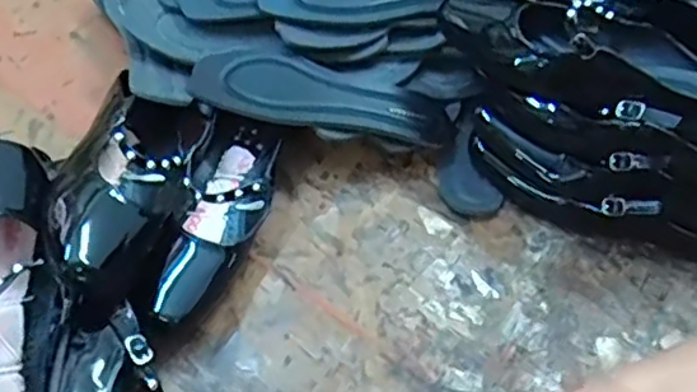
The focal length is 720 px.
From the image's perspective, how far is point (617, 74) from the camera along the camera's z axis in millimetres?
523

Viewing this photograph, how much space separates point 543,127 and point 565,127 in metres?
0.018

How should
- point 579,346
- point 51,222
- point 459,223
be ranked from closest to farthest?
point 51,222
point 579,346
point 459,223

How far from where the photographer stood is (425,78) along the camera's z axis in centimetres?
66.1

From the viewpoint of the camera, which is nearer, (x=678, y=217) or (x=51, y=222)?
(x=51, y=222)

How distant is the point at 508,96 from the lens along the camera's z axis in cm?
58.5

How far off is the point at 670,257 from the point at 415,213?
211mm

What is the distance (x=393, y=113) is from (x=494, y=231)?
130 mm

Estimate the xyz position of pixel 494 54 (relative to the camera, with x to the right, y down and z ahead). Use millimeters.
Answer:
(116, -113, 575)

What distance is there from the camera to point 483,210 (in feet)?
1.965

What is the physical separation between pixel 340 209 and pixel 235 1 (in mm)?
211

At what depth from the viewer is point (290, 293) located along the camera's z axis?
1.827ft

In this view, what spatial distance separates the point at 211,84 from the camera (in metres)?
0.614

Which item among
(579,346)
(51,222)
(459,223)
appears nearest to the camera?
(51,222)

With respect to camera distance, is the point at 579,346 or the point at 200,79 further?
the point at 200,79

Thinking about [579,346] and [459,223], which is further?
[459,223]

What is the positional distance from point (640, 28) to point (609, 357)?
24.9 cm

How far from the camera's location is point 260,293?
55.7cm

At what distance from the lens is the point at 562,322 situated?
556 millimetres

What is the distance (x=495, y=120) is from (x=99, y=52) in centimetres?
37.3

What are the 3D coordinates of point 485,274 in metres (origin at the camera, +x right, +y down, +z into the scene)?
(0.111, 0.063, 0.586)

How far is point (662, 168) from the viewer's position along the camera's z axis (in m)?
0.535

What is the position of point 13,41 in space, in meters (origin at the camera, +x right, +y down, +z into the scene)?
(-0.319, -0.147, 0.689)
